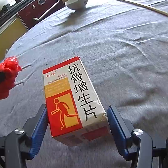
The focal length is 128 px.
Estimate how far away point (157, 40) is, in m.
0.23
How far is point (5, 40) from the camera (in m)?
0.69
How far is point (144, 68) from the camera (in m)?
0.20
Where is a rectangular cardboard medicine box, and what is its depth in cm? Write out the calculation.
Location: (74, 103)
Edges: (46, 110), (96, 94)
Apparent size = √((96 − 46)² + (110 − 94)²) = 52 px
Physical size ≈ 4.6 cm
Distance from the camera = focal length × physical size / apparent size = 128 × 4.6 / 52 = 11.3 cm
